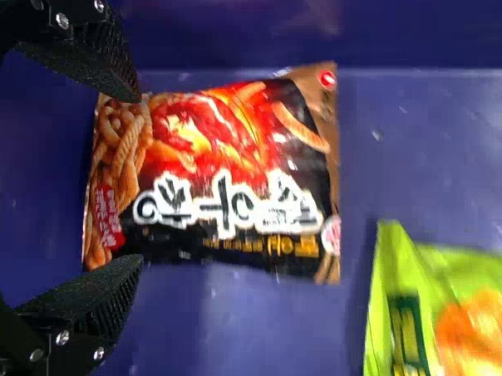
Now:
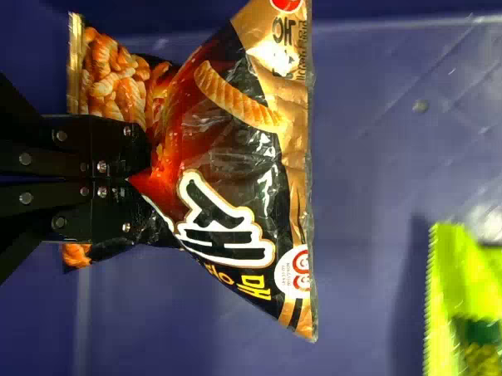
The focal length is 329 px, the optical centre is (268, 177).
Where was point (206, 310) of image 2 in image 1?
[198, 289]
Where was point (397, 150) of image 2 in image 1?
[358, 167]
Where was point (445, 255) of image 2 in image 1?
[387, 247]
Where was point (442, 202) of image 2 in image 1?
[392, 210]
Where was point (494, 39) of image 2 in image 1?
[435, 87]
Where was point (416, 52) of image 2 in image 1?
[376, 93]
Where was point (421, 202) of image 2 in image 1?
[376, 209]
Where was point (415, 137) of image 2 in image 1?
[373, 157]
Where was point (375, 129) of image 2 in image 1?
[342, 149]
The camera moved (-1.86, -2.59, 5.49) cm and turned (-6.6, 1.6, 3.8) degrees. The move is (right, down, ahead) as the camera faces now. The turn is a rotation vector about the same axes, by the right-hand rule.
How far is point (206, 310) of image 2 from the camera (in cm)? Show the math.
Same point in image 1: (198, 289)
Lens distortion: small
Corrected for the turn = (198, 289) rotated by (6.6, -1.6, -3.8) degrees = (197, 253)
Disparity in y = 253 − 310 = -57 px
Pixels from centre = 253 − 177 = 76 px
Depth = (focal length × move down − pixels from centre × move ahead) ÷ disparity = (329 × (-2.59) − 76 × 5.49) ÷ (-57) = (-852.11 − 417.24) ÷ (-57) = -1269.35 ÷ (-57) = 22.3 cm
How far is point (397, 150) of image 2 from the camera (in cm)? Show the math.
Same point in image 1: (358, 167)
Lens distortion: small
Corrected for the turn = (358, 167) rotated by (6.6, -1.6, -3.8) degrees = (347, 123)
Disparity in x = 347 − 397 = -50 px
Pixels from centre = 347 − 268 = 79 px
Depth = (focal length × move right − pixels from centre × move ahead) ÷ disparity = (329 × (-1.86) − 79 × 5.49) ÷ (-50) = (-611.94 − 433.71) ÷ (-50) = -1045.65 ÷ (-50) = 20.9 cm
